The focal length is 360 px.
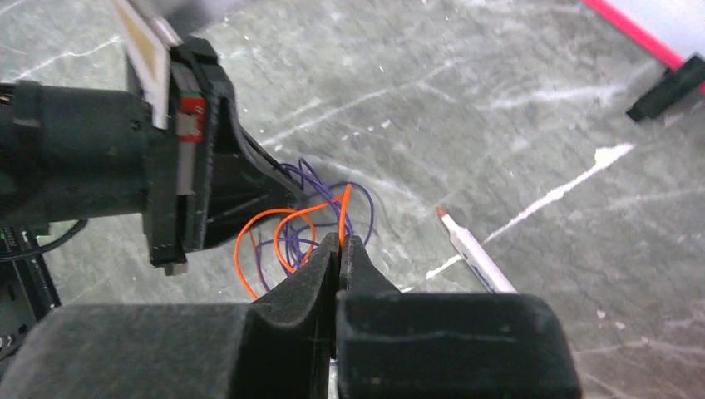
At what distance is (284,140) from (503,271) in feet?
0.576

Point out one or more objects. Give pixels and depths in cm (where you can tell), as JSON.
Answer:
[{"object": "white marker", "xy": [475, 250], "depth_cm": 21.7}, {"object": "orange cable", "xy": [342, 209]}]

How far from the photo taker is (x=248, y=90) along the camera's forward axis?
281 mm

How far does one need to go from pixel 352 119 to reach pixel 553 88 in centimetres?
13.0

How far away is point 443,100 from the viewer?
23.9 cm

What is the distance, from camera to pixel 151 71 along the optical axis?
12.7cm

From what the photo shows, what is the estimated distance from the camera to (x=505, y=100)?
0.228 m

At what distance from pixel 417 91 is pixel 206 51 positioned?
13.6cm

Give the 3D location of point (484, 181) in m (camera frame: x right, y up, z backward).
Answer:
(0.079, 0.010, -0.228)

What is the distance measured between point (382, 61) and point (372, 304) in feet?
0.801

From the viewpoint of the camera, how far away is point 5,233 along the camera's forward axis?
0.334 meters

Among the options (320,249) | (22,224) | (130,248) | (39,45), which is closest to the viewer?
(320,249)

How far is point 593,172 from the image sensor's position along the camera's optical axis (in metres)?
0.211

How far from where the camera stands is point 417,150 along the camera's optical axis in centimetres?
24.1

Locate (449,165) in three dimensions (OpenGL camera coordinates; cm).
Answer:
(5.9, 2.1, -23.5)

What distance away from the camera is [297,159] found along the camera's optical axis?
0.265m

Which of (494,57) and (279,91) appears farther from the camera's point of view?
(279,91)

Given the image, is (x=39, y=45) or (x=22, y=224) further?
(x=39, y=45)
